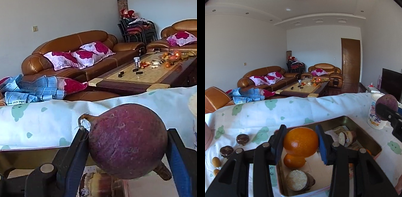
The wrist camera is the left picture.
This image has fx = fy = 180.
The width across the purple round fruit at x=127, y=142 works out to 4.6 cm.
